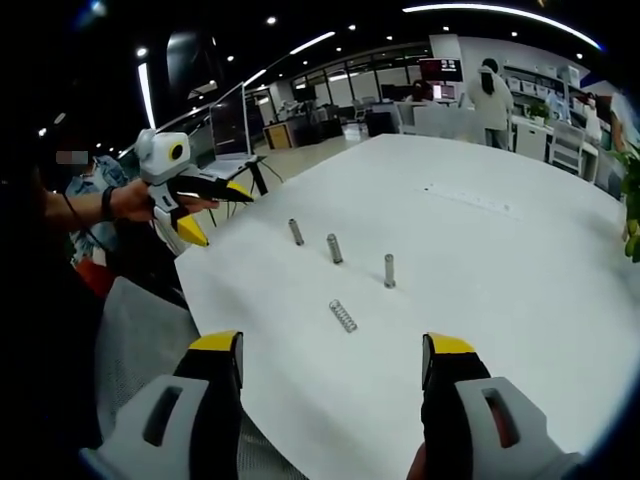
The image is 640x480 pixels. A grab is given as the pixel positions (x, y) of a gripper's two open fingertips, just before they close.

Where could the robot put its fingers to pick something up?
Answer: [[321, 259], [347, 242]]

